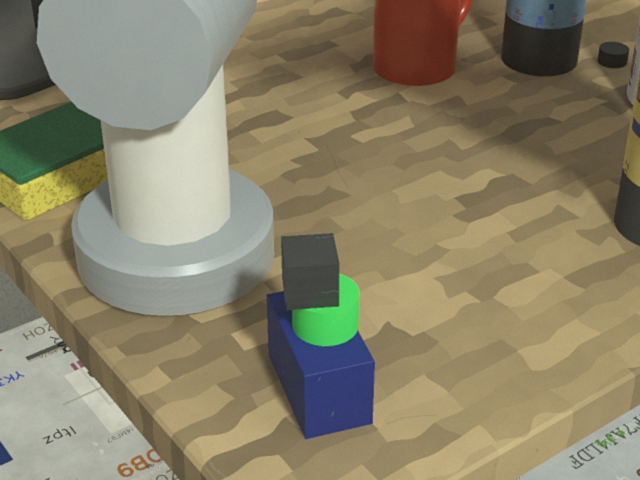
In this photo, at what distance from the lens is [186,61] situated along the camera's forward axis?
22.45 inches

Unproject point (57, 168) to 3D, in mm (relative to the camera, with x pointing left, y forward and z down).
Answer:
(166, 737, -45)

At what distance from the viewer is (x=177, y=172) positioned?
0.63m

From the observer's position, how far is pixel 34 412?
5.101ft

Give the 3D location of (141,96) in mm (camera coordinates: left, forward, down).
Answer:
(90, 587, -72)

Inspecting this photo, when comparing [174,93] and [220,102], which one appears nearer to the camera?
[174,93]

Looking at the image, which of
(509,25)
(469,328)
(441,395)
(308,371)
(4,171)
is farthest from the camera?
(509,25)

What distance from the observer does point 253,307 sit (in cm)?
66.9

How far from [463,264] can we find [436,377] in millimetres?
103

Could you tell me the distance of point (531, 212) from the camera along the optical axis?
2.453 ft

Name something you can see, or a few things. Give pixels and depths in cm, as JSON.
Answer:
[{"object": "sponge", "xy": [50, 160], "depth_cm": 73.6}, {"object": "block", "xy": [320, 375], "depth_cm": 56.1}]

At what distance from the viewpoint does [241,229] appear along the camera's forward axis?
671mm

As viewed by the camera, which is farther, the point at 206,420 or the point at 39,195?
the point at 39,195

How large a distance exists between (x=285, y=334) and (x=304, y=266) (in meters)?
0.05

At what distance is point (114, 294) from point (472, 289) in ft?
0.68

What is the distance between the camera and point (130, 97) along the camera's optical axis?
0.59 metres

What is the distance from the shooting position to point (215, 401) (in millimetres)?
606

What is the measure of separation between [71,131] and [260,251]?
17.7 centimetres
